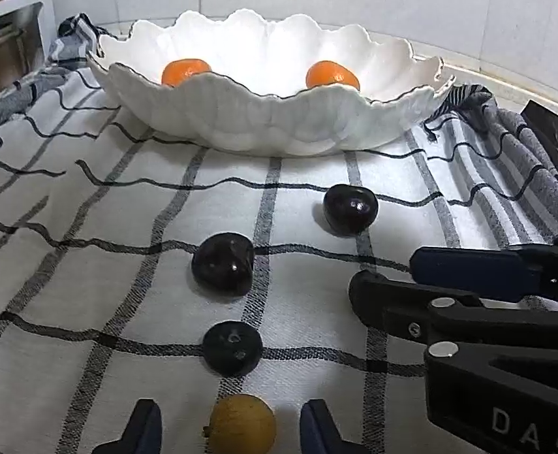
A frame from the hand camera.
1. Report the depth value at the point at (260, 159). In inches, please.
10.7 inches.
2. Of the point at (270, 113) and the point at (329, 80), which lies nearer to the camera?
The point at (270, 113).
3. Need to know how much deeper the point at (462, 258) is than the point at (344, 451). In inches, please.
2.5 inches.
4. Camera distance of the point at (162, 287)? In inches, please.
6.8 inches.
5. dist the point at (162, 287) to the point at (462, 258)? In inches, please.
5.1 inches.
